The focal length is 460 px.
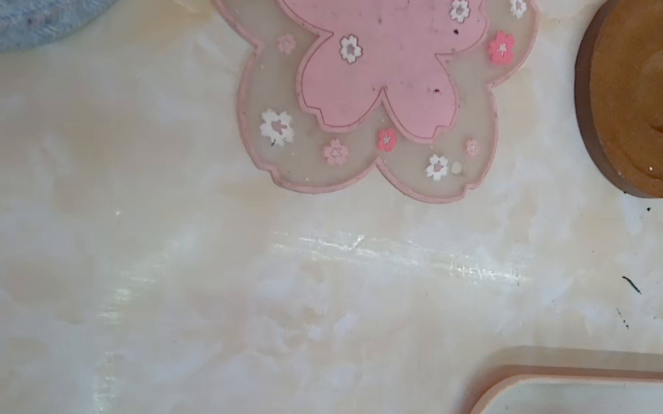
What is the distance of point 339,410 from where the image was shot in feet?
0.675

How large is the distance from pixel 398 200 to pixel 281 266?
0.060 metres

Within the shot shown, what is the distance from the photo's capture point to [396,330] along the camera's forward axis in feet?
0.694

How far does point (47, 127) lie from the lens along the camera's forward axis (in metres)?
0.185

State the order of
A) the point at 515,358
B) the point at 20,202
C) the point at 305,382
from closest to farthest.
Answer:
the point at 20,202, the point at 305,382, the point at 515,358

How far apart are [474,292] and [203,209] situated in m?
0.130

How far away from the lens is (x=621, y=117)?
22.7cm

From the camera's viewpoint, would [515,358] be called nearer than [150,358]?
No

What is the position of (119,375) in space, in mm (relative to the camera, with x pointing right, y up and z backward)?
(-81, -62, -189)

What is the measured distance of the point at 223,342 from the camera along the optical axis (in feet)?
0.644

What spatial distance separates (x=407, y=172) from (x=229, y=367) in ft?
0.364

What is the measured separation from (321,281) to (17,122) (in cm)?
12.3

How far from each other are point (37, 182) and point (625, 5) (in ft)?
0.901

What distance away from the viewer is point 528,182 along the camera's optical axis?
22.5 centimetres

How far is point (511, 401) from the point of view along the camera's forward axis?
0.221 meters

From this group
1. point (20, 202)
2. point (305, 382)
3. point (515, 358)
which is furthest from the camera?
point (515, 358)

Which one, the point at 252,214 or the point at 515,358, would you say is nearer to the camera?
the point at 252,214

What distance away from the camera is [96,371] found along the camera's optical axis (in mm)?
187

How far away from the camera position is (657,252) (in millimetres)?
243

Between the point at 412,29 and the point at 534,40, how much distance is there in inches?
2.54

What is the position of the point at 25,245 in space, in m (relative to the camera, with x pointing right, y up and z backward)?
(-0.109, -0.014, -0.183)

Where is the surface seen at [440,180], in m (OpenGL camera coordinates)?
(0.052, 0.011, -0.216)

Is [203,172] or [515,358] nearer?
[203,172]
